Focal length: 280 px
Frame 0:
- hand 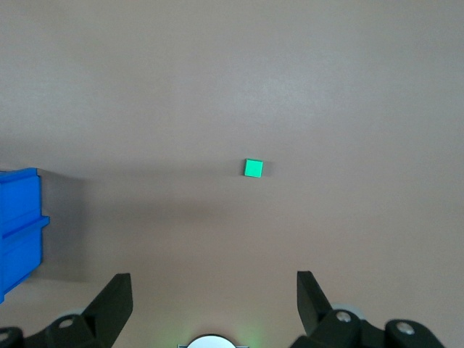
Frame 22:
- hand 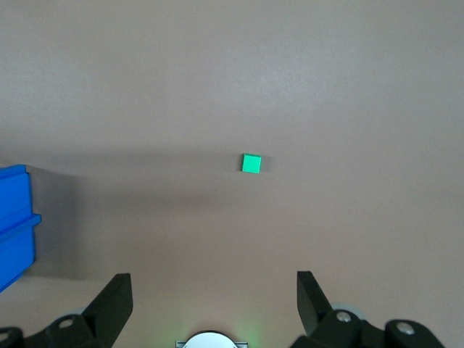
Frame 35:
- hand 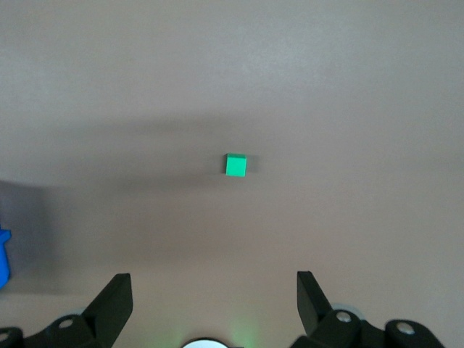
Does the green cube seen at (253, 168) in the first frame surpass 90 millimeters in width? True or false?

false

